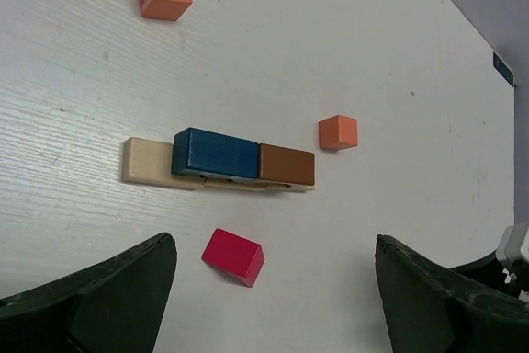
(1) A cursor meant for the red block at x=237, y=256 was placed on the pale tan block at x=148, y=157 by mistake. Which direction, as seen in this photo, corrects it: left or right?
Solution: right
(2) If a gripper meant to grasp the rightmost of the red block at x=237, y=256 or the pale tan block at x=148, y=157 in the image slipped onto the other one, which did it end up grasping?
Solution: the pale tan block
